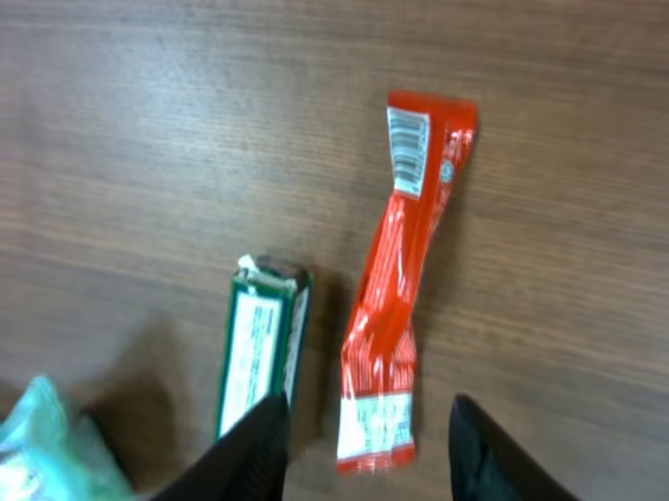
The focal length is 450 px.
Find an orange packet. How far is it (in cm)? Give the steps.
Position in the image: (432, 123)
Opposite edges: (366, 470), (435, 96)
Span in pixels = √((435 - 366)² + (470 - 96)²) = 380 px
Physical span ≈ 14.8 cm
Distance from the camera = focal length · physical span / span in pixels = 450 · 14.8 / 380 = 17.5 cm
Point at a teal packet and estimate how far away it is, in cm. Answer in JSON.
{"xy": [35, 457], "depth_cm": 17.4}
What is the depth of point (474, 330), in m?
0.18
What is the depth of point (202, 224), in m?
0.20
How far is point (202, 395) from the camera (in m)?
0.21
